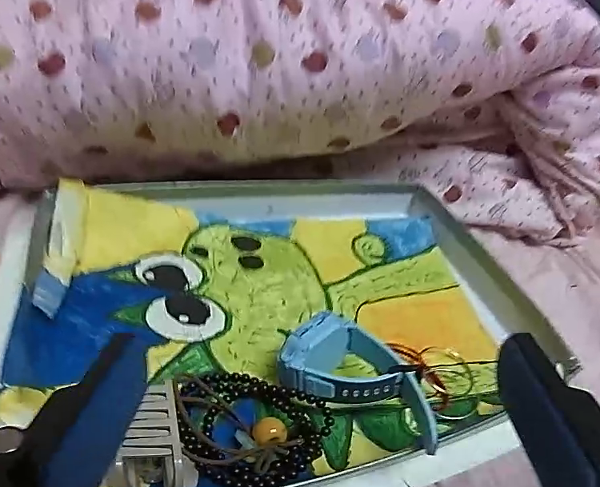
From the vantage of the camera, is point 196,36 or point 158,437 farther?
point 196,36

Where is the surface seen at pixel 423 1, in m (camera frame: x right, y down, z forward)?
(0.097, -0.190, 0.347)

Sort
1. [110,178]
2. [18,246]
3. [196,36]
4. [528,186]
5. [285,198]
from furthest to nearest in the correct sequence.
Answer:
[528,186]
[285,198]
[110,178]
[18,246]
[196,36]

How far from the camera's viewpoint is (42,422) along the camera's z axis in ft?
0.25

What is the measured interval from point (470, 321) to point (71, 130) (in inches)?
13.42

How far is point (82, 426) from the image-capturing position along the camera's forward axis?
0.265 ft

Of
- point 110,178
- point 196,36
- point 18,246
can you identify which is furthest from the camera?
point 110,178

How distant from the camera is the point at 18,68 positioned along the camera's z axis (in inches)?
11.23

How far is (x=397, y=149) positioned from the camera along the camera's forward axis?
18.78 inches

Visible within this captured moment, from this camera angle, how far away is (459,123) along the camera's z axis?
489 mm

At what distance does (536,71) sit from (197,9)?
302mm

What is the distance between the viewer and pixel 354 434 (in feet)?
0.91

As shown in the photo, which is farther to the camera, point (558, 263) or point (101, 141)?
point (558, 263)

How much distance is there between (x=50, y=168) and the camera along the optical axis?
35.3cm

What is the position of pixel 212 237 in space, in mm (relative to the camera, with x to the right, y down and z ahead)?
(-71, -5, 395)

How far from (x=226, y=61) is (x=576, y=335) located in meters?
0.36

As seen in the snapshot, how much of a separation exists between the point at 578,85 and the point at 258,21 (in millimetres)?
317

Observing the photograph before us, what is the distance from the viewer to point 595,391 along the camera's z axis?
32.0 cm

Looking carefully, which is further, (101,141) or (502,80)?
(502,80)

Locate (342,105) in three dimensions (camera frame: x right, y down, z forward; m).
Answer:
(0.032, -0.104, 0.359)

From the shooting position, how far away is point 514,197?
0.48m

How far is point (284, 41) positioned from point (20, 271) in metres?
0.26

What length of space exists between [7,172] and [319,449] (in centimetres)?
31.0
